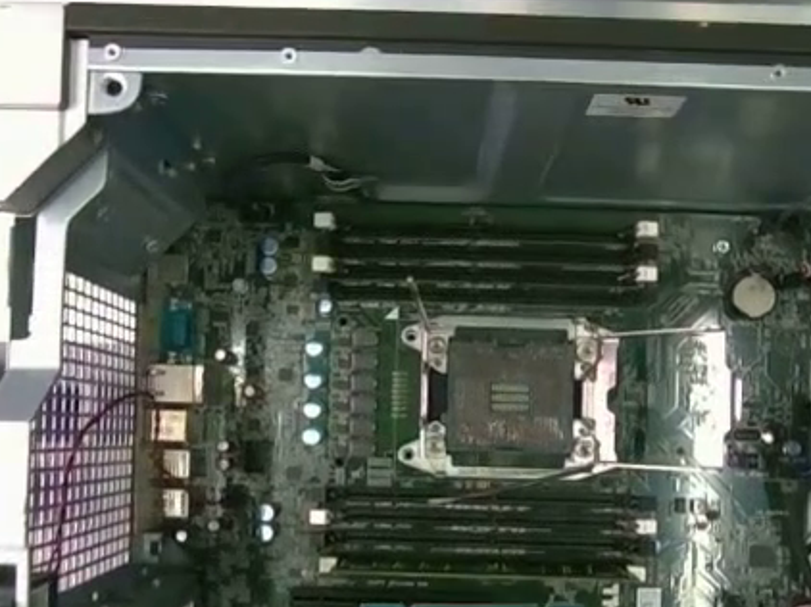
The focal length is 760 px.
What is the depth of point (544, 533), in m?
0.358
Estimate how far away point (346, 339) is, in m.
0.362
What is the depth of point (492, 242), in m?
0.362
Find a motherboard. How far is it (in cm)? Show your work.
Pixel: (444, 406)
Endpoints: (153, 487), (785, 495)
Span in the image = sqrt((785 - 153)^2 + (495 - 487)^2) = 632 px
Actual span: about 29.6 cm
Distance from the camera = focal length * actual span / span in the image = 760 * 29.6 / 632 = 35.6 cm
